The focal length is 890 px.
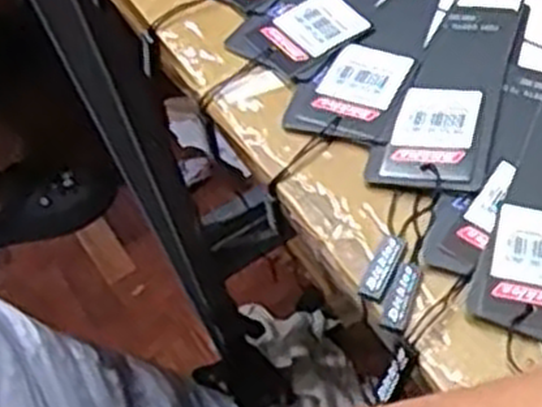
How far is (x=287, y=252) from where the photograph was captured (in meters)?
0.975

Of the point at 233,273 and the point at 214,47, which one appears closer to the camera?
the point at 214,47

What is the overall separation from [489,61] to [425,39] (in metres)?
0.034

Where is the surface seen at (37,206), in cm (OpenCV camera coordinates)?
(-33.9, 0.0, 144.0)

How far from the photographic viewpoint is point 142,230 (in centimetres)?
143.2

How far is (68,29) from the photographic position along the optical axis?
71.9cm

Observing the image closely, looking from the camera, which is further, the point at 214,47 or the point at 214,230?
the point at 214,230

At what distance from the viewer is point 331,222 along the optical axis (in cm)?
36.7

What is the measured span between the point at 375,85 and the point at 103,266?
1084mm

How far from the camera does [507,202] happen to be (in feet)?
1.150

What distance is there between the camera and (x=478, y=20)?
1.339 feet

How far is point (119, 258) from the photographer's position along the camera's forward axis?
142.1 centimetres

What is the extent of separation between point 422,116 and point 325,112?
4.3cm

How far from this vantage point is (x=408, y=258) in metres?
0.348

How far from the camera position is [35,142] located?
1.597m

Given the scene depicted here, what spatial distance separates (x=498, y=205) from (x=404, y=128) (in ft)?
0.180

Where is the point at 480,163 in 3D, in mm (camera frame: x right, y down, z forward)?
(85, -16, 360)

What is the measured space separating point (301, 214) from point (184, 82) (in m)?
0.100

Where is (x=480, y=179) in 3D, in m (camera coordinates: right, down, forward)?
(0.084, -0.009, 0.357)

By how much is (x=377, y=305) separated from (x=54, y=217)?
1168mm
